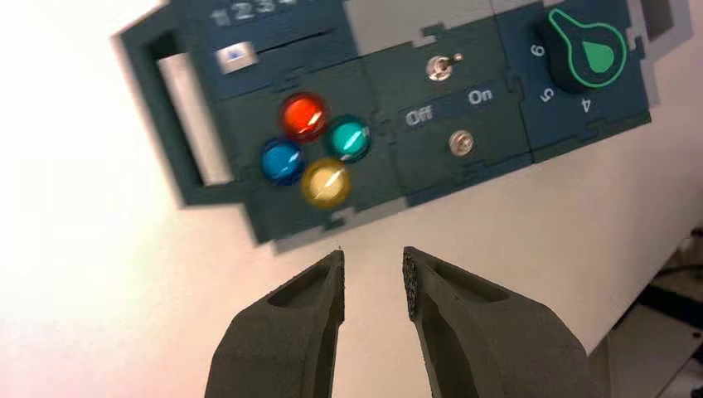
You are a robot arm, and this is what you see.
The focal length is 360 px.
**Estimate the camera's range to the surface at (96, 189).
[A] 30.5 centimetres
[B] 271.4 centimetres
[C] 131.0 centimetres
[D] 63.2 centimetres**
[A] 30.5 centimetres

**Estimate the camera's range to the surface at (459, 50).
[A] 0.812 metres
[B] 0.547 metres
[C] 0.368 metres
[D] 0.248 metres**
[D] 0.248 metres

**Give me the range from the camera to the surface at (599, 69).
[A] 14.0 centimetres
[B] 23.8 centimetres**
[B] 23.8 centimetres

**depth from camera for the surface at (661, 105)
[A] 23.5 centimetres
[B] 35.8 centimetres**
[B] 35.8 centimetres

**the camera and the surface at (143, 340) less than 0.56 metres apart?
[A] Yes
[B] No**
[A] Yes

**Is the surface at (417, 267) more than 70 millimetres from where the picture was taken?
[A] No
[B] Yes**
[B] Yes

